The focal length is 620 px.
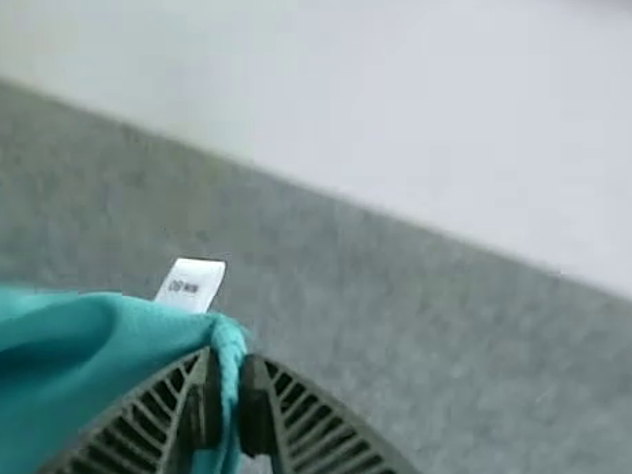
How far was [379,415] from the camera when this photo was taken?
1.255ft

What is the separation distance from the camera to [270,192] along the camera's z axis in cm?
50.6

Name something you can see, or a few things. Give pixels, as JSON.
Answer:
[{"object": "white tag", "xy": [191, 285]}]

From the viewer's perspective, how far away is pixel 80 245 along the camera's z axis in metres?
0.43

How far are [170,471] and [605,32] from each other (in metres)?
0.38

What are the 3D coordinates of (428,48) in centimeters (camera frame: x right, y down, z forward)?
(7.4, -12.5, 42.0)

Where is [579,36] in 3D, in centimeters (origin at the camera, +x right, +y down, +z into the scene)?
(16.0, -12.2, 39.0)

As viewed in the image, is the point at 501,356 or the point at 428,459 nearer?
the point at 428,459

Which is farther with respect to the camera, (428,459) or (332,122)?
(332,122)

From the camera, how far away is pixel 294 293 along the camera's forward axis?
0.44m

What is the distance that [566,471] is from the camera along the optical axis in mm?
383

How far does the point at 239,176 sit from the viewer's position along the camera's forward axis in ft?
1.68

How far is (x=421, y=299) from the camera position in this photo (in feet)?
1.50

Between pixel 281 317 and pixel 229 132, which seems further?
pixel 229 132

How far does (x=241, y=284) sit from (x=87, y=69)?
22.8 cm

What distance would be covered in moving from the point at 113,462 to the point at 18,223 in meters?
0.38

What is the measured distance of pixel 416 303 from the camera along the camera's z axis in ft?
1.49

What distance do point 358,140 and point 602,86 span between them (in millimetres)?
166
